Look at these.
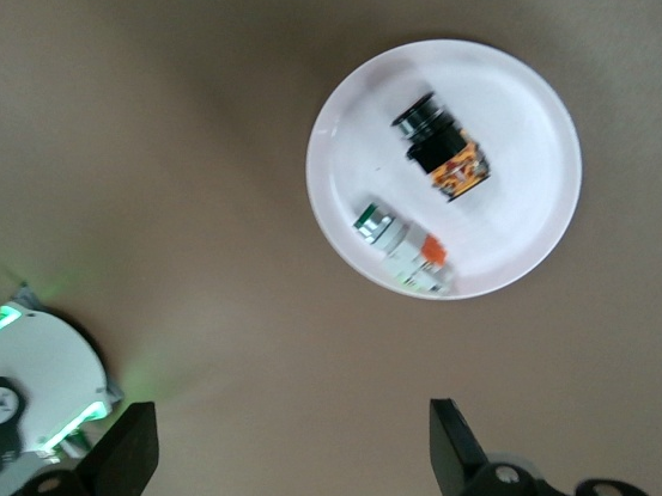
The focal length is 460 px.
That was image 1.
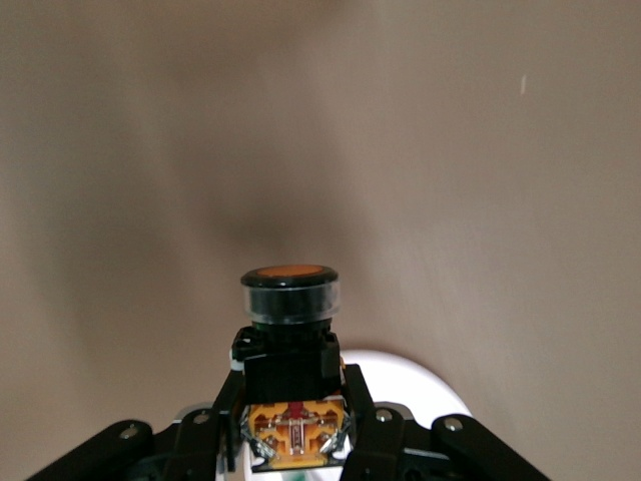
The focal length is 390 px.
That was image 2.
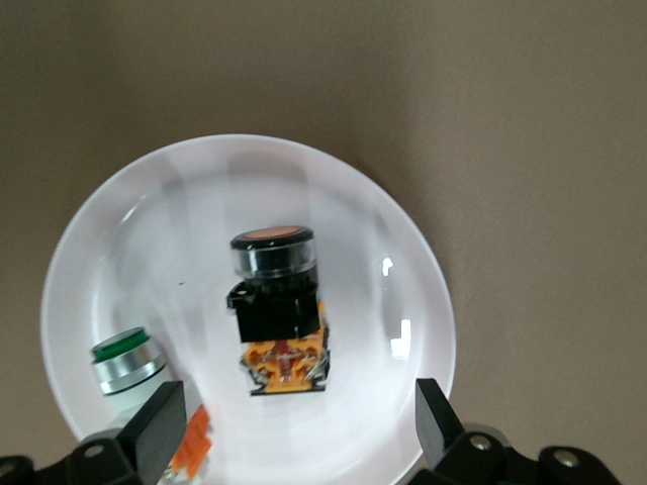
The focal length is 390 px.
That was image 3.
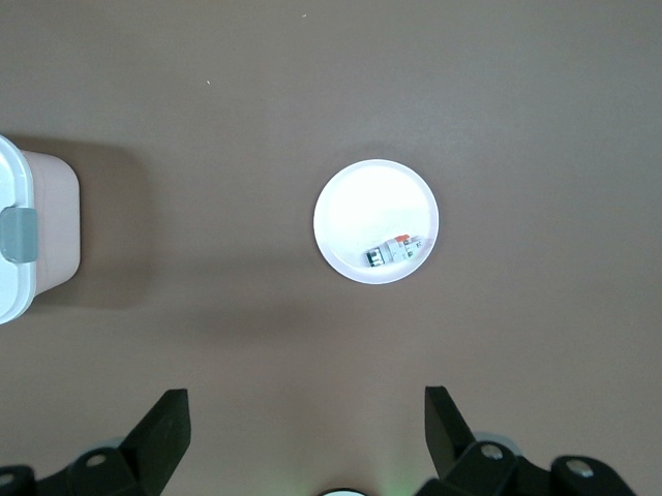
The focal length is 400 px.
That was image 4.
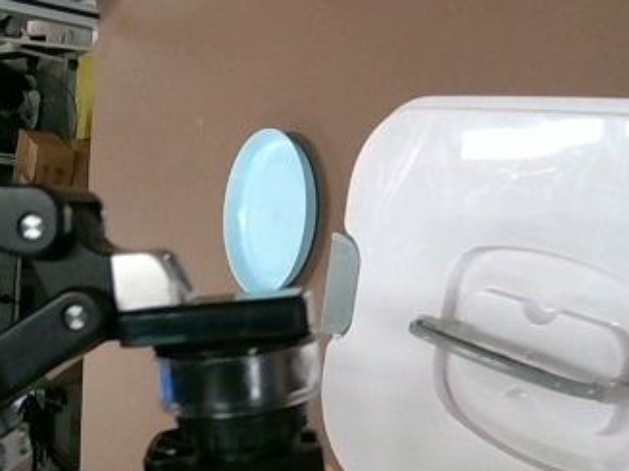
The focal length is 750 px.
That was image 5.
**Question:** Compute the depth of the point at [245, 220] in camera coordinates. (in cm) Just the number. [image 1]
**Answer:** 40.7

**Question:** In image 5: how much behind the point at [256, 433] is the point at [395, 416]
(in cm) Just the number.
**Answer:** 26.2

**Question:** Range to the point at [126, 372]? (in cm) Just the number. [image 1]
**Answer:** 56.1

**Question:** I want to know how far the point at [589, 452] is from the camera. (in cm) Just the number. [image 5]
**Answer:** 30.8

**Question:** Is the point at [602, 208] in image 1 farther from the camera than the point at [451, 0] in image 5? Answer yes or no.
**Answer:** No.

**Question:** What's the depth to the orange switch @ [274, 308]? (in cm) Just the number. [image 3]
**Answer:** 15.4

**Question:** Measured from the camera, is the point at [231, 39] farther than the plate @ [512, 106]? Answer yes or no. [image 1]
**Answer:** Yes.

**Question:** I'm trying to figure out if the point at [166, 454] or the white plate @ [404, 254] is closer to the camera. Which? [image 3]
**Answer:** point at [166, 454]

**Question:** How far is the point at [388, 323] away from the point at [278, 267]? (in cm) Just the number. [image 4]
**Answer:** 19.3

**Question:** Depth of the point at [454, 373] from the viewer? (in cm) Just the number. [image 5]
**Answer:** 37.6

